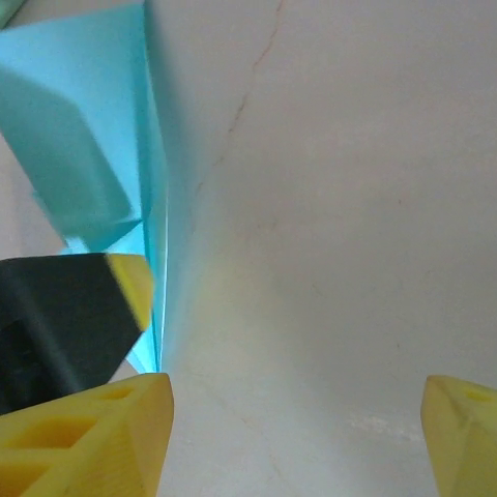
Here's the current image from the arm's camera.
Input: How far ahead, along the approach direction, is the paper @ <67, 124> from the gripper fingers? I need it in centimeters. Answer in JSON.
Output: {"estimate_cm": 12.4}
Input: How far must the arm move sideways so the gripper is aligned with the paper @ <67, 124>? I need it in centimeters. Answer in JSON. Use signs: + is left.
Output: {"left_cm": 10.7}
